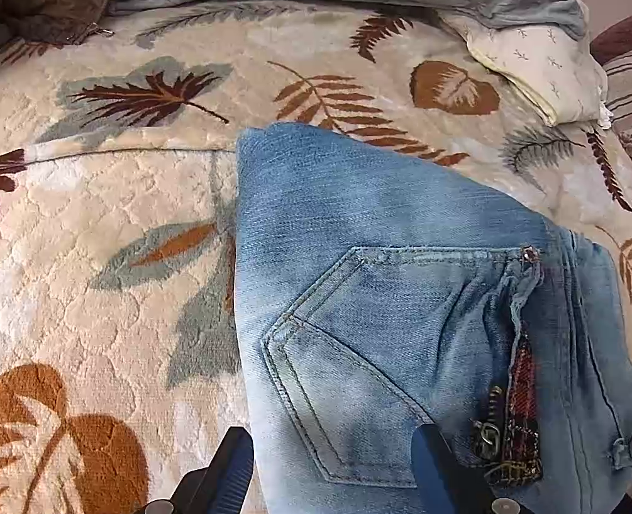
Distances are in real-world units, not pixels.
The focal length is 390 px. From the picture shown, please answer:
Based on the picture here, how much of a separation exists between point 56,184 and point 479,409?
0.270 m

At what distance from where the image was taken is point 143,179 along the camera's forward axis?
0.229 meters

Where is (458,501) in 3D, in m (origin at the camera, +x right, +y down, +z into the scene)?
(0.032, 0.053, 0.071)

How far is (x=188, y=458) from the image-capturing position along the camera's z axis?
0.151m

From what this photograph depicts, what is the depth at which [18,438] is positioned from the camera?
5.21 inches

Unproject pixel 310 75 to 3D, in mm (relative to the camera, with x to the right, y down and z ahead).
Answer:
(-6, -171, 342)

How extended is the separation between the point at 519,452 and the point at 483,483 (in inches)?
2.53

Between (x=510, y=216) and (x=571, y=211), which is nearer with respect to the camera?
(x=510, y=216)

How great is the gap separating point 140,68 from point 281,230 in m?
0.247

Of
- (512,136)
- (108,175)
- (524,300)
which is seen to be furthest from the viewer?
(512,136)

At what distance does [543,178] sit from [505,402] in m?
0.254

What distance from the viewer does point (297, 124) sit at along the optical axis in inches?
8.21

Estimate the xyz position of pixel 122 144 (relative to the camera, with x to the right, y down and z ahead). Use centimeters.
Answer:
(-12.8, -8.0, 23.4)

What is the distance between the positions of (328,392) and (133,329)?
10.2cm

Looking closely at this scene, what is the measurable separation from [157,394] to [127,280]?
0.208 ft

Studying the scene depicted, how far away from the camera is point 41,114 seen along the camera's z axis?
247mm

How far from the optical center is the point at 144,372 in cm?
16.6

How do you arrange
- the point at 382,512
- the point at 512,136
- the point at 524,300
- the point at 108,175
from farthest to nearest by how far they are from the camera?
the point at 512,136
the point at 108,175
the point at 524,300
the point at 382,512

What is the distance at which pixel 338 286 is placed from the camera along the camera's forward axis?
0.540ft

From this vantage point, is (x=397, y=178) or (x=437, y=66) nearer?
(x=397, y=178)

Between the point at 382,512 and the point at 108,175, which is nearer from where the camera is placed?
the point at 382,512

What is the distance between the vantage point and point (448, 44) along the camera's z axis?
1.377ft

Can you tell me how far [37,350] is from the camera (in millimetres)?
158
